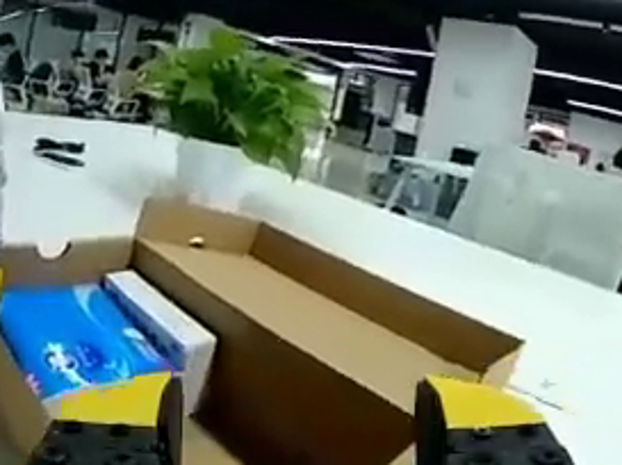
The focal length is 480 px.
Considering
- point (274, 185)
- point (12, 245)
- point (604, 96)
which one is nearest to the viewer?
point (12, 245)

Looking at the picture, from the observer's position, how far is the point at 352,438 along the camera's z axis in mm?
254

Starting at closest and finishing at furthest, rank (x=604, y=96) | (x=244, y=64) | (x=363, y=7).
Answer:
1. (x=244, y=64)
2. (x=604, y=96)
3. (x=363, y=7)

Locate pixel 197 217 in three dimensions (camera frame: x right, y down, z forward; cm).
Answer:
(-10.7, -1.3, 44.8)

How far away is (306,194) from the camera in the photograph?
127.8 cm

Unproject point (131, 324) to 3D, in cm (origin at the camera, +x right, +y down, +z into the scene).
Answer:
(-12.8, 6.9, 32.6)

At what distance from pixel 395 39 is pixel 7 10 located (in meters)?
4.538

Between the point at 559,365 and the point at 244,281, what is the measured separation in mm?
402

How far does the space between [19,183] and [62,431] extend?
82.4cm

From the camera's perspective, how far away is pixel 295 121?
852 mm

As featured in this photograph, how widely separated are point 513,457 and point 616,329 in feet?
2.575

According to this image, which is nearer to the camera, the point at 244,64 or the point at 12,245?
the point at 12,245

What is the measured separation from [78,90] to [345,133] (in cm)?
307.5

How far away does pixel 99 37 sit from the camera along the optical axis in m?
4.792

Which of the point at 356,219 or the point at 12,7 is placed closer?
the point at 356,219

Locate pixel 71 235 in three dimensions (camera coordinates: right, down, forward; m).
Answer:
(-0.319, 0.012, 0.590)

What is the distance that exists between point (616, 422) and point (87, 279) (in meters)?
0.527

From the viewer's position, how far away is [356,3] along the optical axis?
483.7cm

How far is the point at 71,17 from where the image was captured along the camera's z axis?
181.39 inches

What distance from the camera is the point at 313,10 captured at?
4884 millimetres

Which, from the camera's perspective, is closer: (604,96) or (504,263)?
(504,263)

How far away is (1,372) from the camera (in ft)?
0.718

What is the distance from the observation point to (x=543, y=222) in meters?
1.089
